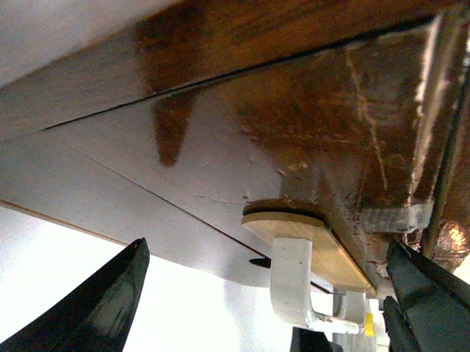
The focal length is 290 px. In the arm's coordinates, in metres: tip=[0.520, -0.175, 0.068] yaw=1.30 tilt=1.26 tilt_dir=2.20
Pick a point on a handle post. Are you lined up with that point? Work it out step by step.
Handle post: pixel (291, 282)
Going straight down, the gripper lands at: (260, 241)
Offset right in the picture ≈ 0.011 m
Offset up in the picture ≈ -0.014 m
Picture right, in the arm's axes = (cos(yaw), sin(yaw)) = (cos(1.30), sin(1.30)) = (0.267, 0.964)
Picture up, in the arm's axes = (-sin(yaw), cos(yaw)) = (-0.964, 0.267)
Move = offset right × picture right + offset up × picture up = 0.011 × (0.267, 0.964) + (-0.014) × (-0.964, 0.267) = (0.016, 0.007) m
New position = tip + move = (0.520, -0.175) + (0.016, 0.007) = (0.536, -0.168) m
Distance to move = √(0.016² + 0.007²) = 0.017 m
Lined up (within 0.02 m)? 0.017 < 0.02, so yes
